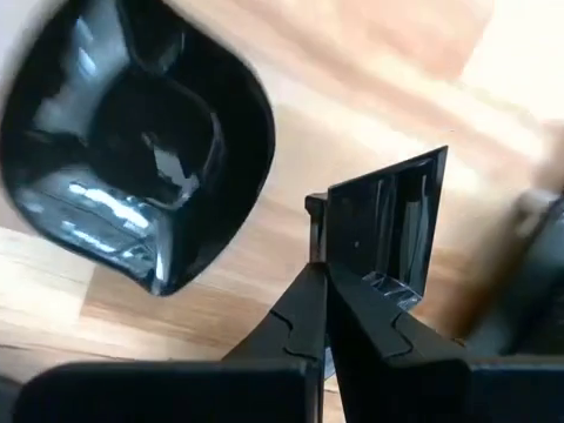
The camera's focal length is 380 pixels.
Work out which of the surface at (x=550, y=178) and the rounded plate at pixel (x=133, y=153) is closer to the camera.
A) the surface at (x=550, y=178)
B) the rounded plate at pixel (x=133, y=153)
B
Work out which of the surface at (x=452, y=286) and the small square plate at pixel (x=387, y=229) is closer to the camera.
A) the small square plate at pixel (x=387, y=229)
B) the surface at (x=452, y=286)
A
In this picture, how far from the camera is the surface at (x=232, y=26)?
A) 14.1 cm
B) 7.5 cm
A
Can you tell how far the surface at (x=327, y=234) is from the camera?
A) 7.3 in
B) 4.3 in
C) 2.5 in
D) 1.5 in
B
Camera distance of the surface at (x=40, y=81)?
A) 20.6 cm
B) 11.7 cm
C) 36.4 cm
B
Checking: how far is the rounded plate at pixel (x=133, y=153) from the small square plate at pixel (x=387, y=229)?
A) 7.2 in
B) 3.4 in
B
